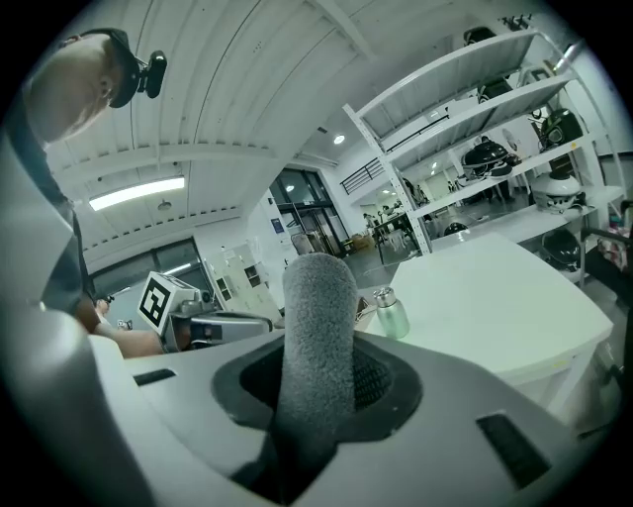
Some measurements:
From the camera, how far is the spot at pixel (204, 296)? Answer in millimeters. 203
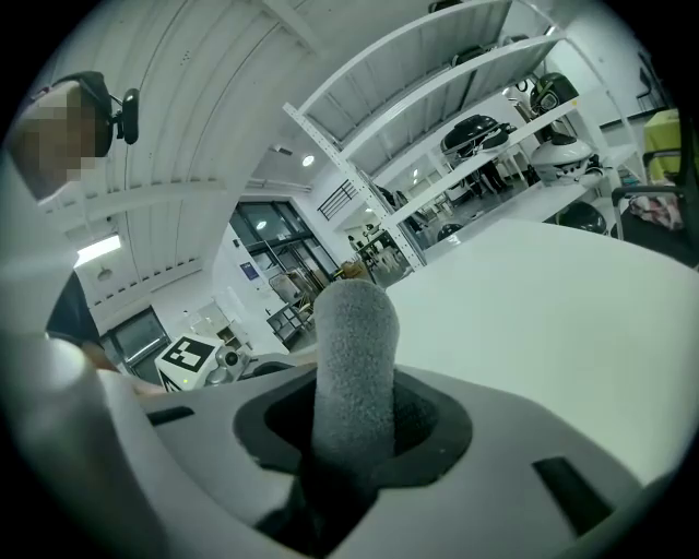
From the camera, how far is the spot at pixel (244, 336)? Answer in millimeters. 2353
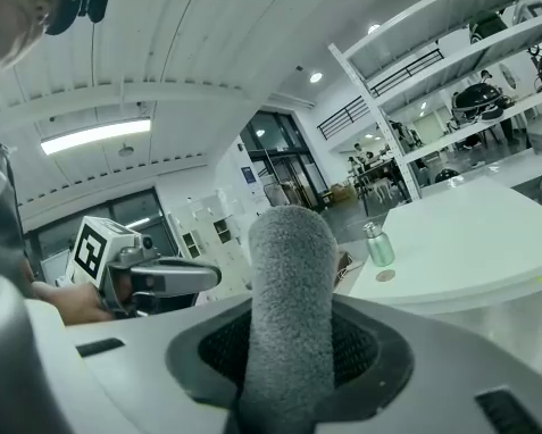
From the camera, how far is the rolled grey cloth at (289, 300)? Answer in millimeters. 66
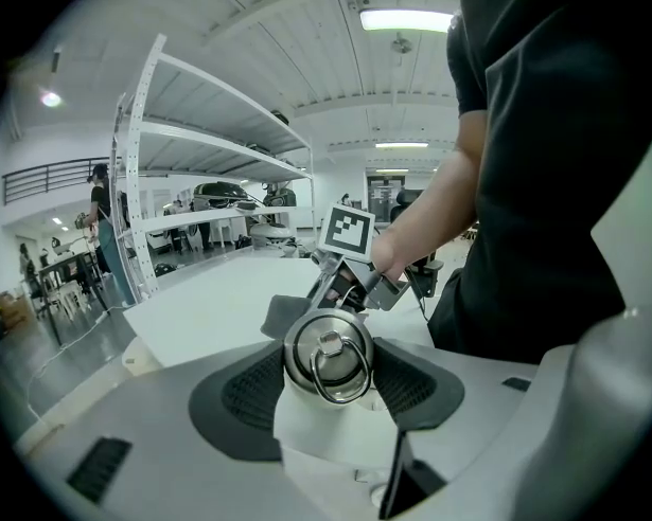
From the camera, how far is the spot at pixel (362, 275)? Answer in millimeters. 190
